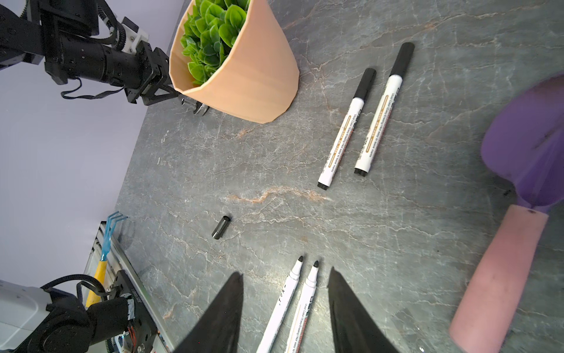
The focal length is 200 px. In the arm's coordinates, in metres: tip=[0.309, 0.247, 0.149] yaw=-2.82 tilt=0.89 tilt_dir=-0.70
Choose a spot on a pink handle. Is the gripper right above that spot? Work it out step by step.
Pink handle: pixel (500, 279)
Where the gripper would land: (354, 251)
Error right in the image ≈ 0.101 m
Error up in the image ≈ -0.008 m
Image right, in the arm's axes = (cos(yaw), sin(yaw)) = (cos(-2.82), sin(-2.82)) = (-0.949, -0.316)
Image up, in the arm's axes = (-sin(yaw), cos(yaw)) = (0.316, -0.949)
Move = error right × image right + error up × image up = 0.101 × (-0.949, -0.316) + (-0.008) × (0.316, -0.949) = (-0.098, -0.024) m
Target = tip + move = (0.309, 0.247) + (-0.098, -0.024) = (0.211, 0.223) m
Distance to move = √((-0.098)² + (-0.024)²) = 0.101 m
Lined up (within 0.02 m)? 0.101 ≥ 0.02, so no
